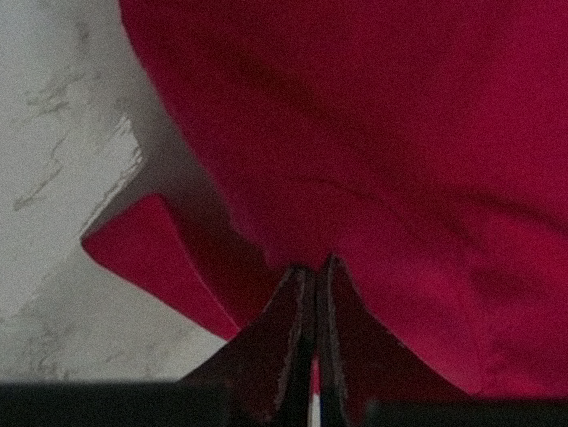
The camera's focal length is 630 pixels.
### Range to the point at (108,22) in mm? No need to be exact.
194 mm

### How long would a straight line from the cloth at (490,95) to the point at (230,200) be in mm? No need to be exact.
119 mm

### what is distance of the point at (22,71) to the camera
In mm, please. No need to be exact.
193 mm

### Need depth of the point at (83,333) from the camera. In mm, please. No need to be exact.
245 mm

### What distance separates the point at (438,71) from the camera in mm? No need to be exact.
247 mm

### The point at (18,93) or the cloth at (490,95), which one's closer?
The point at (18,93)

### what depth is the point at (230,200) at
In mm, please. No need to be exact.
230 mm

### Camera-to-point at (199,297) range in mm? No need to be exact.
245 mm

